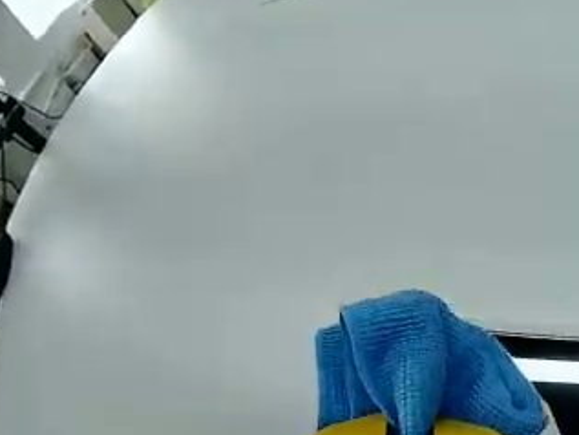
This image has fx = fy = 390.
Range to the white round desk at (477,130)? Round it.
17cm.
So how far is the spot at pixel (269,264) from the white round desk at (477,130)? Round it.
12cm.
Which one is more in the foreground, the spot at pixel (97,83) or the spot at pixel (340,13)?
The spot at pixel (340,13).
